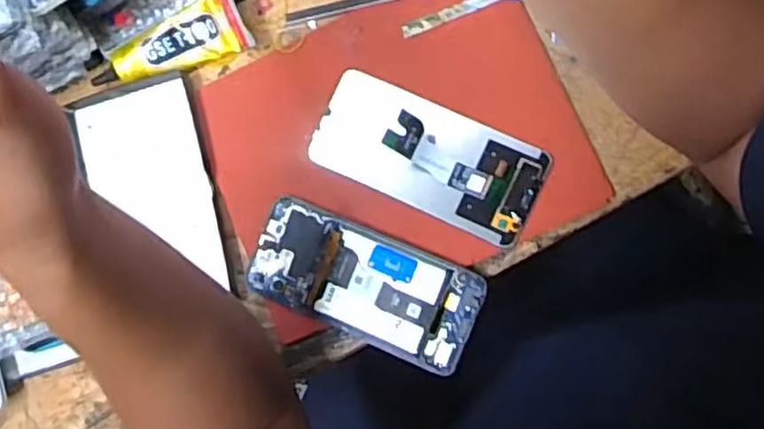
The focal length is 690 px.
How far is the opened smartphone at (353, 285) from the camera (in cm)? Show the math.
Edge pixels: (258, 240), (471, 332)
Actual span across the view ≈ 16.5 cm
Span in the image = √((471 - 258)² + (332 - 240)²) = 232 px
Depth = focal length · actual span / span in the image = 690 · 16.5 / 232 = 49.1 cm
